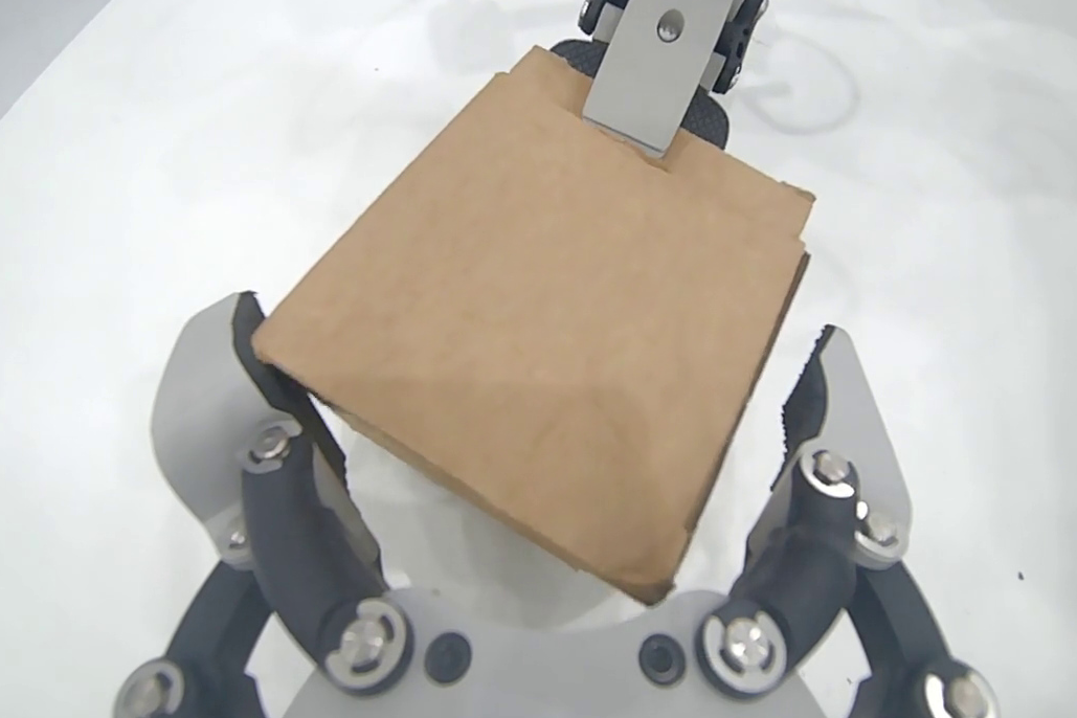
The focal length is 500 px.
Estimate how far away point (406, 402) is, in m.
0.089
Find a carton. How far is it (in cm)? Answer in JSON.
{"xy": [550, 333], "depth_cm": 9.9}
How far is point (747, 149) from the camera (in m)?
0.229
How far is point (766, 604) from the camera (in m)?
0.064
